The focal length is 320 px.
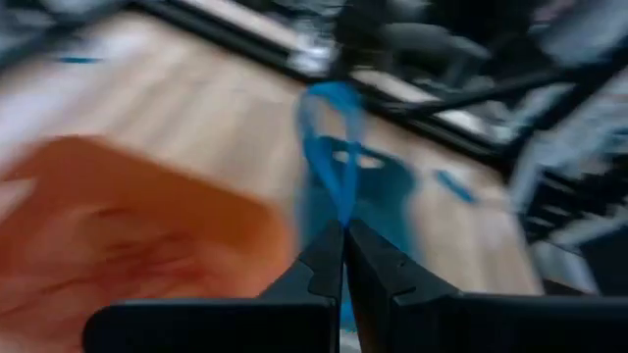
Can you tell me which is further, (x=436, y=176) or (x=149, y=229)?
(x=436, y=176)

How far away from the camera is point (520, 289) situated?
43.1 cm

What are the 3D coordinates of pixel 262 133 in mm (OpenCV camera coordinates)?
(-75, -64, 447)

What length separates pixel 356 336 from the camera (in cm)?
22.9

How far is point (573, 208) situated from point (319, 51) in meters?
0.650

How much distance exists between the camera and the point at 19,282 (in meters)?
0.232

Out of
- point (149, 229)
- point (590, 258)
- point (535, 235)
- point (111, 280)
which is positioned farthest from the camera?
point (590, 258)

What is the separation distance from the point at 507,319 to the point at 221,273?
11.51 inches

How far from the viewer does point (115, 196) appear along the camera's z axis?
0.287 meters

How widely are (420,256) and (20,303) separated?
0.390 metres

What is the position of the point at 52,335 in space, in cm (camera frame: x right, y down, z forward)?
(-18.5, 11.0, 22.0)

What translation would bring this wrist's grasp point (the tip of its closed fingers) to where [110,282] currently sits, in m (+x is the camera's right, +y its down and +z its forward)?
(-0.178, 0.066, 0.147)

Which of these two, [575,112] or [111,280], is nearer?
[111,280]

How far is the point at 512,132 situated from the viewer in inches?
24.52

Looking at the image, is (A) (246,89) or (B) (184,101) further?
(A) (246,89)

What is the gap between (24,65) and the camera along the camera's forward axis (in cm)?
36.5

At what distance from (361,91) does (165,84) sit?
335mm

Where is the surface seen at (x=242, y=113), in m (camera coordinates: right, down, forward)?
(-0.106, -0.095, 0.460)

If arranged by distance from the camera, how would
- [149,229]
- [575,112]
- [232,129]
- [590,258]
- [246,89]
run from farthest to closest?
[590,258]
[575,112]
[246,89]
[232,129]
[149,229]

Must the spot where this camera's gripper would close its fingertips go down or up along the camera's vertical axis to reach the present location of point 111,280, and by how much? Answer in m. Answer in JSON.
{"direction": "down", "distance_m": 0.064}

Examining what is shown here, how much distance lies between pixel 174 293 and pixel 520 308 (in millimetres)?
287

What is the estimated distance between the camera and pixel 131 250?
0.913 feet

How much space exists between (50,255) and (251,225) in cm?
16.0

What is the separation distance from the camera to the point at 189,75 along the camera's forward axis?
46.9 centimetres

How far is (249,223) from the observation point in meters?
0.290

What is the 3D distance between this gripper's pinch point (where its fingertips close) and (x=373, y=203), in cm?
32.3

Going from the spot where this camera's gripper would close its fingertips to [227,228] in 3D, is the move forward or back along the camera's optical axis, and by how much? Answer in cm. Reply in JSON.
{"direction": "forward", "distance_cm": 19.0}
